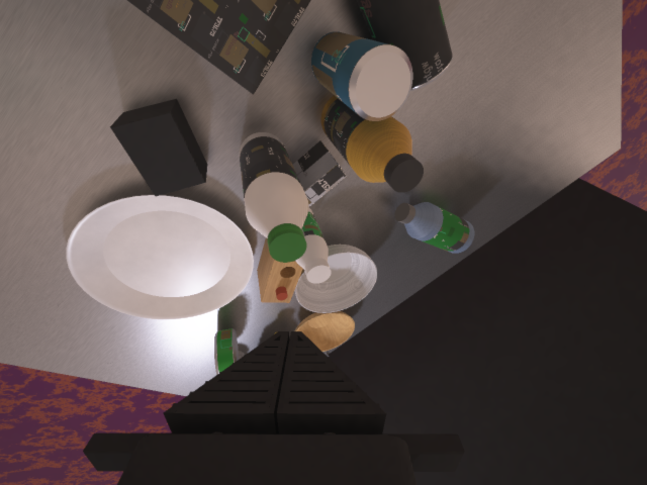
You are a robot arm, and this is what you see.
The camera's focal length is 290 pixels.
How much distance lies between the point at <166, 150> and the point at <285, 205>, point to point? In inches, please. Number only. 5.7
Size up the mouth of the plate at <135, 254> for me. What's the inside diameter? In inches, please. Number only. 9.0
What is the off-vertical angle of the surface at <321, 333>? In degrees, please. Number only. 58
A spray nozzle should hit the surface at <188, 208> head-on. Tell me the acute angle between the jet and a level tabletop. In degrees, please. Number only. 60
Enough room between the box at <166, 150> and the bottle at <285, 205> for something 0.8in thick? yes
